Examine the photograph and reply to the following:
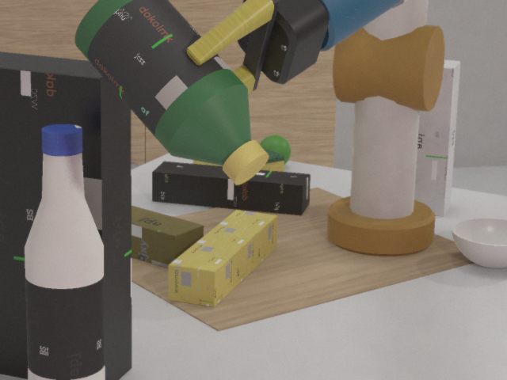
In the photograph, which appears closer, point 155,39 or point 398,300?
point 155,39

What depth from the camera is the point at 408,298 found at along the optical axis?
132.1cm

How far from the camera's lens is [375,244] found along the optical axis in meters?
1.423

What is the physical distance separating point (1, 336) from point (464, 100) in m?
4.089

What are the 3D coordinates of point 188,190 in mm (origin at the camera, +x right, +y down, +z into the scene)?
(-75, 0, 1577)

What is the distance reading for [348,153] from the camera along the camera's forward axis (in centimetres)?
502.6

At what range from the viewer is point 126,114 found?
1077 mm

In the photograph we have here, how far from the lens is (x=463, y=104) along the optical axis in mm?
5065

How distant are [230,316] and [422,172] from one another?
1.288 ft

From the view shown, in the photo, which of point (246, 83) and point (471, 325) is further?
point (471, 325)

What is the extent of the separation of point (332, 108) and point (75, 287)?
2093 mm

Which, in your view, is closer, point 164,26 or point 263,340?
point 164,26

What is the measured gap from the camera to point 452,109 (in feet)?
5.053

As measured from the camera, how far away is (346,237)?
56.57 inches

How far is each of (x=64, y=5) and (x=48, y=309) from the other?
1932mm

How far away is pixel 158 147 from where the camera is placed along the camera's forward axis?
3.011 m

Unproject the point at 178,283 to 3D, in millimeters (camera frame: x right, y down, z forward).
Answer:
(-71, 90, 1289)
